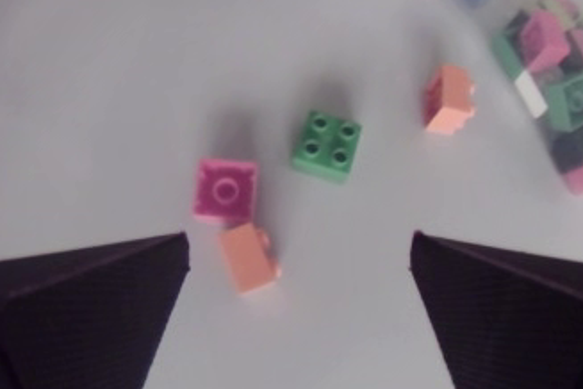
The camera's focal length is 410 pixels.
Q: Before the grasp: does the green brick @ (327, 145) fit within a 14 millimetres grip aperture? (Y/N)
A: N
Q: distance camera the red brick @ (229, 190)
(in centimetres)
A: 21.3 centimetres
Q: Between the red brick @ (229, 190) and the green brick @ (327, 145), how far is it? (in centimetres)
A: 5.9 centimetres
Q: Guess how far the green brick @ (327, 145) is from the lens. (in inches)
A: 8.9 inches
